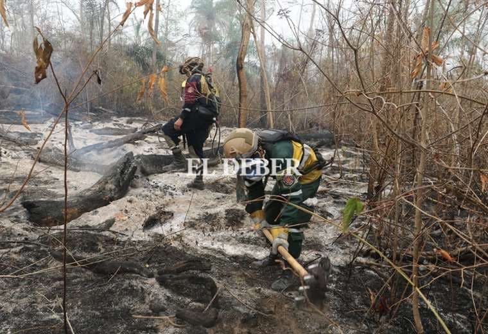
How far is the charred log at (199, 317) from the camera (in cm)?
202.3
